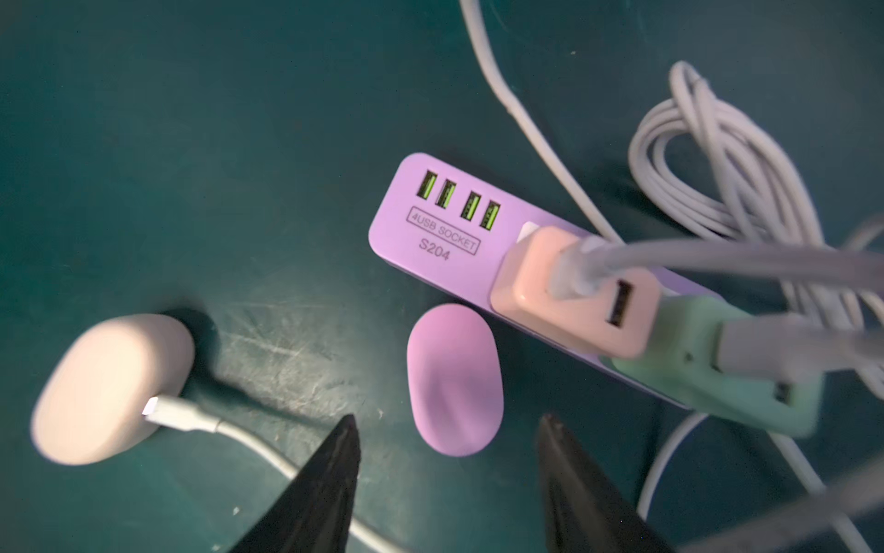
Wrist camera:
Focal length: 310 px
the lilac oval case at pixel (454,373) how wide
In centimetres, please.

4.1 centimeters

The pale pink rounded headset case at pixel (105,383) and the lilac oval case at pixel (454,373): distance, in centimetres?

14.6 centimeters

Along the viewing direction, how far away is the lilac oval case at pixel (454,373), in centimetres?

13.3 centimeters

